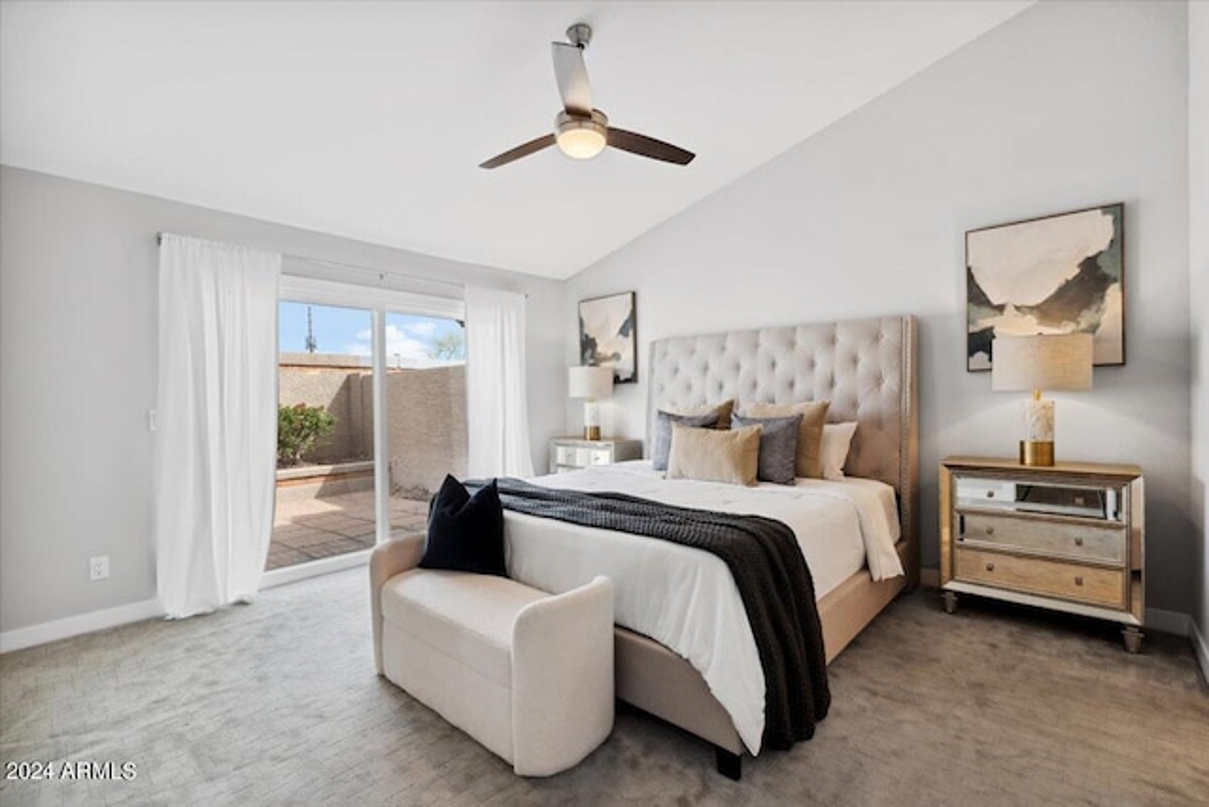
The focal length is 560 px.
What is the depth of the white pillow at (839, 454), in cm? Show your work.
Edges: (841, 422), (833, 480)
Actual size ≈ 36.5 cm
Size in the image = sqrt((841 - 833)^2 + (480 - 422)^2) = 59 px
Depth = focal length * actual size / size in the image = 560 * 36.5 / 59 = 346.4 cm
